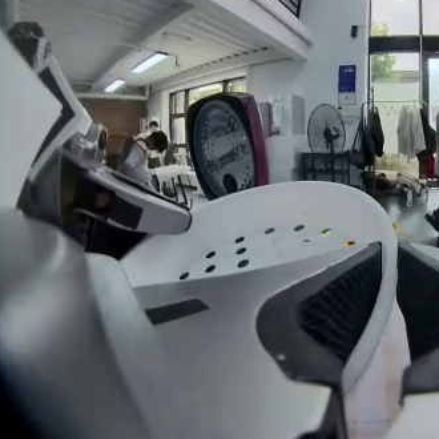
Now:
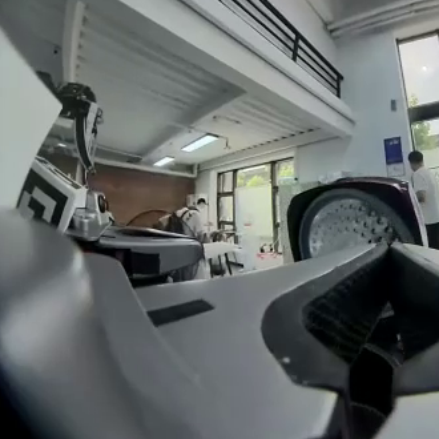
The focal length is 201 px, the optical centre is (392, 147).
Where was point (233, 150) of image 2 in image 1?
[184, 69]
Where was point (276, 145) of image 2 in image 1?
[228, 63]
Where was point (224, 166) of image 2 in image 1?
[175, 86]
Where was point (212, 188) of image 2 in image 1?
[164, 110]
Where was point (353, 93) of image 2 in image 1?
[314, 13]
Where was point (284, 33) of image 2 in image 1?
out of view
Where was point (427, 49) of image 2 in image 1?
out of view
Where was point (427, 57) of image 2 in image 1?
out of view
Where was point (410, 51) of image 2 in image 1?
out of view
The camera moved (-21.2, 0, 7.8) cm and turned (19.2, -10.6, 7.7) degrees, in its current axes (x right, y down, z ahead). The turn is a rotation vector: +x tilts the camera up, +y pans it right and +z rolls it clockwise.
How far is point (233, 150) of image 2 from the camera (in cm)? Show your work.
In image 1: (184, 69)
Lens distortion: too large to triangulate
Depth ~ 421.2 cm
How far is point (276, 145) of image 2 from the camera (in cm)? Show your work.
In image 1: (228, 63)
Lens distortion: too large to triangulate
Depth ~ 396.7 cm
